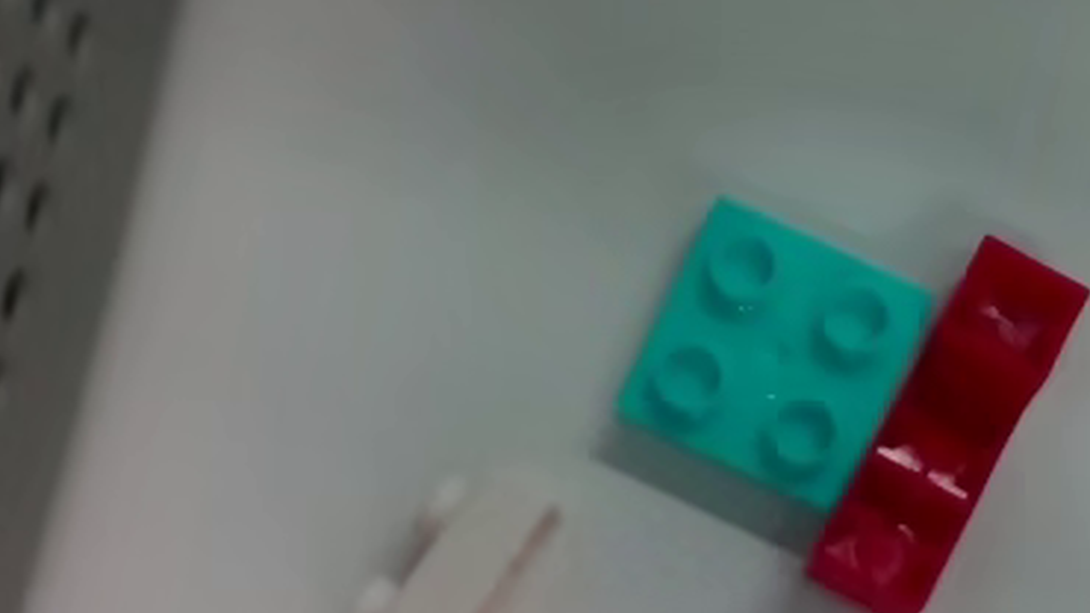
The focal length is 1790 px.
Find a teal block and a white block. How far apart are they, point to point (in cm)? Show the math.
Teal block: at (782, 346), depth: about 22.8 cm
White block: at (505, 517), depth: about 22.1 cm
Offset in the image plane: about 4.0 cm
Depth offset = 22.8 - 22.1 = 0.7 cm
Distance = sqrt(offset in the image plane^2 + depth offset^2) = sqrt(4.0^2 + 0.7^2) = 4.1 cm
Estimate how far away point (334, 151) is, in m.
0.242
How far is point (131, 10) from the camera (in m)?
0.216
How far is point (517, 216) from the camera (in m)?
0.240
